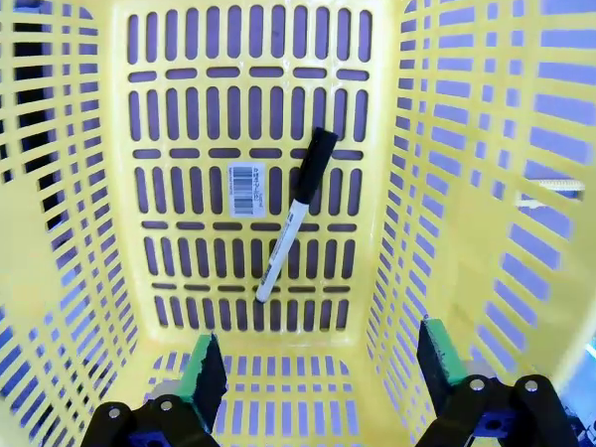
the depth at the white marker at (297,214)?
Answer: 23.9 centimeters.
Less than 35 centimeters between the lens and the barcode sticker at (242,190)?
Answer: Yes.
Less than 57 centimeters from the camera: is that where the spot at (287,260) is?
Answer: Yes.
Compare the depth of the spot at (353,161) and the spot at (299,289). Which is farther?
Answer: The spot at (299,289).
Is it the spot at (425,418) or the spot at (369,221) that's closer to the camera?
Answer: The spot at (425,418).
